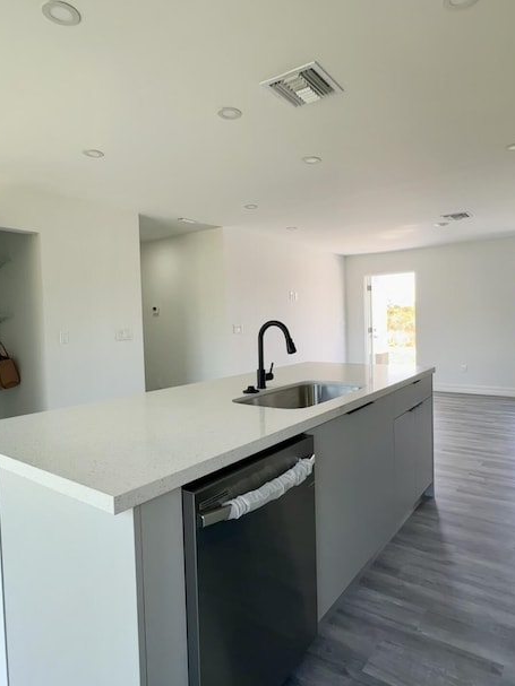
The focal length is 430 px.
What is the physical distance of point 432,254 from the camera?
23.7 feet

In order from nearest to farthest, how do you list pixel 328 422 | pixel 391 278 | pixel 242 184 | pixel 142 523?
pixel 142 523
pixel 328 422
pixel 242 184
pixel 391 278

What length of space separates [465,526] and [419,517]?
0.27m

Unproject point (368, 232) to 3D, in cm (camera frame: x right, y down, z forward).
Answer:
(157, -156, 598)

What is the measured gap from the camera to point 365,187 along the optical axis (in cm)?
393

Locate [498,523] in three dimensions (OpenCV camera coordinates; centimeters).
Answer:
(148, 111, 259)

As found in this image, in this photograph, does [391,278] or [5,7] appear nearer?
[5,7]

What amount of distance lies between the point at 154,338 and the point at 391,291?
4811 mm

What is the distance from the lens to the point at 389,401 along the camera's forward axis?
2.24 m

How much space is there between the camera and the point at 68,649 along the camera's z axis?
1139 mm

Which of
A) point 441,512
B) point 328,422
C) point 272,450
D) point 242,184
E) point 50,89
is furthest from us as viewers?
point 242,184

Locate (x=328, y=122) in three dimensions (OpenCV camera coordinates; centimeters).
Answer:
(44, -135, 260)

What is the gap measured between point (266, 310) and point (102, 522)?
17.4 feet

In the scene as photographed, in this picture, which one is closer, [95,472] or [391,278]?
[95,472]

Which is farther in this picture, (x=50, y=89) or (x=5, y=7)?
(x=50, y=89)

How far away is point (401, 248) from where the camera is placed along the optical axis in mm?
7331

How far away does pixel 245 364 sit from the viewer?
5895 mm

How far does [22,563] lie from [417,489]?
2.21 m

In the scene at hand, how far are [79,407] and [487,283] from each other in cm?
664

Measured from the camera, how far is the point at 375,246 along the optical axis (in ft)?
23.7

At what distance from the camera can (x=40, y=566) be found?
1212 millimetres

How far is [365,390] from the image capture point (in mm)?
2063

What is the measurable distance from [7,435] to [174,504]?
71 cm
